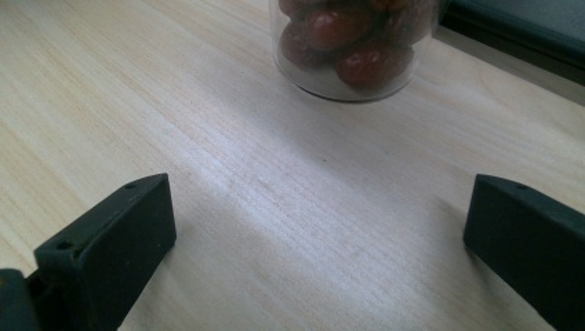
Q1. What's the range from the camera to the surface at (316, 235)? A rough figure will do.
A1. around 10 cm

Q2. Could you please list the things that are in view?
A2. A clear container, reddish-brown oval items inside it, a pale wood-grain surface, two dark gripper fingers and part of a dark object in the top right corner.

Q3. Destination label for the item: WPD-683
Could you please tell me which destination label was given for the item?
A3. WPD-683

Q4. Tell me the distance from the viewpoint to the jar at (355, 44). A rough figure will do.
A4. around 10 cm

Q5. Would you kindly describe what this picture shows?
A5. A clear container of shiny reddish-brown, date-like items stands on a pale wood-grain surface, with two dark gripper fingers at the left and right edges.

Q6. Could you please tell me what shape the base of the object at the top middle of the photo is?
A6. Round

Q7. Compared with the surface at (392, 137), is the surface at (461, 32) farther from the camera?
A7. yes

